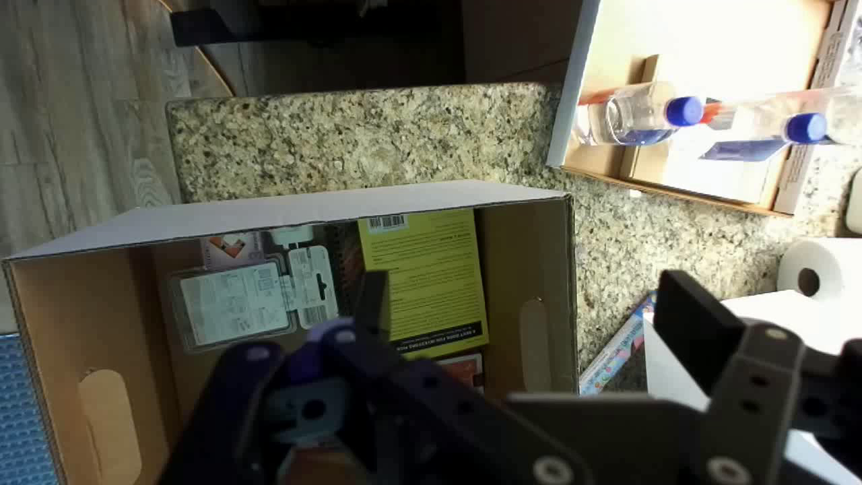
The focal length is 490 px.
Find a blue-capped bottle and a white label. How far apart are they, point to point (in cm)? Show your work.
Blue-capped bottle: at (630, 115), depth ~ 55.2 cm
White label: at (234, 297), depth ~ 57.1 cm
Offset in the image plane ~ 49.4 cm
Depth offset = 57.1 - 55.2 = 1.9 cm
Straight-line distance = sqrt(offset in the image plane**2 + depth offset**2) = sqrt(49.4**2 + 1.9**2) = 49.4 cm
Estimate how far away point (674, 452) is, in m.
0.084
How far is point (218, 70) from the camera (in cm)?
132.7
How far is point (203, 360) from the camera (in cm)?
58.8
